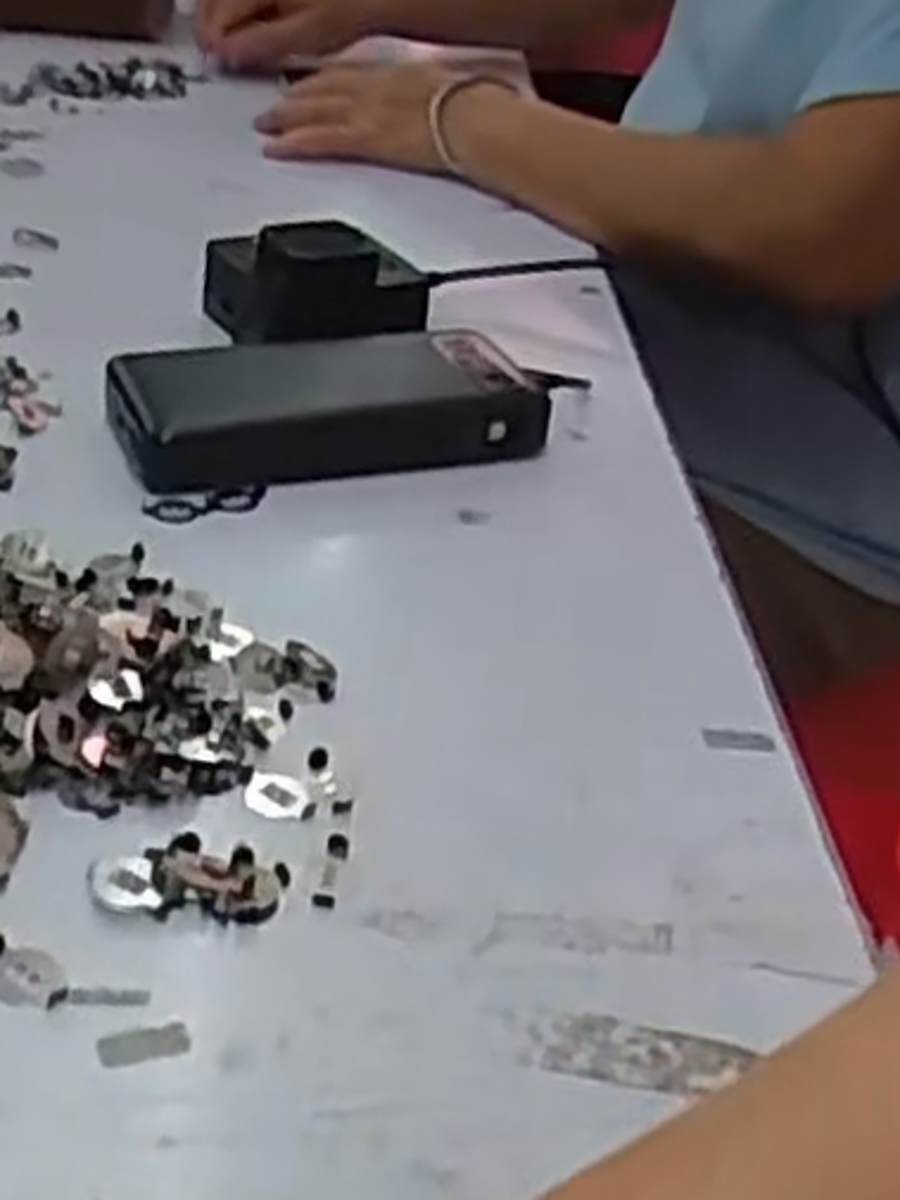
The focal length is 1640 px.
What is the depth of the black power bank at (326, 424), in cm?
60.5
